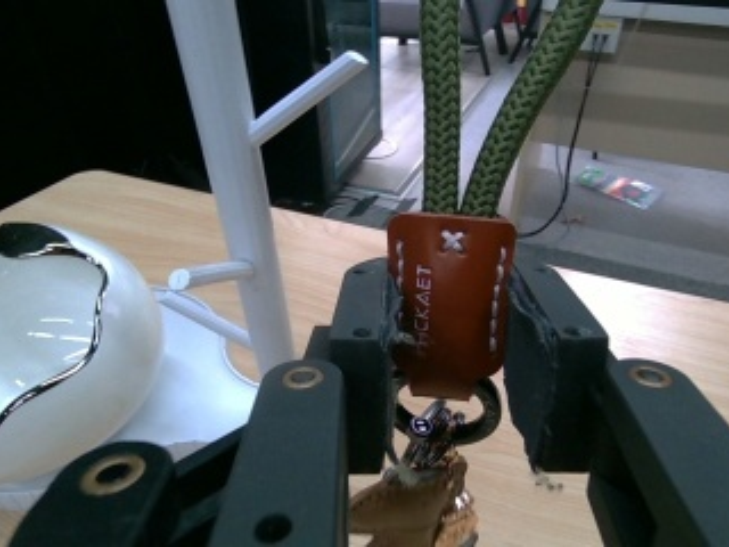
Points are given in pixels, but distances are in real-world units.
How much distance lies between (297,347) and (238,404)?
6.5cm

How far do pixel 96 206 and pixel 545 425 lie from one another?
54.7 cm

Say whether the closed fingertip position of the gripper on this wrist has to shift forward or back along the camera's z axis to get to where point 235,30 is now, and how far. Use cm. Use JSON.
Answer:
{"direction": "forward", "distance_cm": 5.1}

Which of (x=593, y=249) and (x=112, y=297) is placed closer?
(x=112, y=297)

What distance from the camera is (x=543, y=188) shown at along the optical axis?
1.741 metres

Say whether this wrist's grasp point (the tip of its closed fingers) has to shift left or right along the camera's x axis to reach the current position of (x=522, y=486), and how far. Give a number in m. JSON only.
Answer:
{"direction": "right", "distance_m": 0.069}

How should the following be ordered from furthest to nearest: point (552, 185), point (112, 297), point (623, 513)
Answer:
point (552, 185) > point (112, 297) > point (623, 513)

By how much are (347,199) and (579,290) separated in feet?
4.570

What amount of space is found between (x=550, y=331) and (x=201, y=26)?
0.457 feet

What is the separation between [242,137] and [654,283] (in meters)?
1.458

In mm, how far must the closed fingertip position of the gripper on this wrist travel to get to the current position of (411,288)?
25

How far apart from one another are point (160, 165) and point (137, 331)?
1366 millimetres

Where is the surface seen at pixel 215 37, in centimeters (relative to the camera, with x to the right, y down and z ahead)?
(-4.6, -7.3, 15.7)

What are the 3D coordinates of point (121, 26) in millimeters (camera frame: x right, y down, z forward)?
(-592, -608, 1263)

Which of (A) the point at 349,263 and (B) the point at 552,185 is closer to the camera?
(A) the point at 349,263

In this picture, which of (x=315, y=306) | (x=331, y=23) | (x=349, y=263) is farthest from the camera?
(x=331, y=23)

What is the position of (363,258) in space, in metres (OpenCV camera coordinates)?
(0.000, -0.013, 0.441)

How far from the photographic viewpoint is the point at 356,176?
186.9cm

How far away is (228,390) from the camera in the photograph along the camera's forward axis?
12.36 inches

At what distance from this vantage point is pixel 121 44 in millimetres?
1277

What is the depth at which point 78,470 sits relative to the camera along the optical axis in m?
0.060

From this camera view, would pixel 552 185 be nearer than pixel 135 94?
No

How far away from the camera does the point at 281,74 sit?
4.559 ft

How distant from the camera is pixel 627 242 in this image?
4.928ft

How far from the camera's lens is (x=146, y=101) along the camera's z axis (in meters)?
1.394

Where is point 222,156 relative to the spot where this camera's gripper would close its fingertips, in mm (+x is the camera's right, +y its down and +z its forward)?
(-68, -48, 68)

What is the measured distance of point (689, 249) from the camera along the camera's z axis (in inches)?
57.53
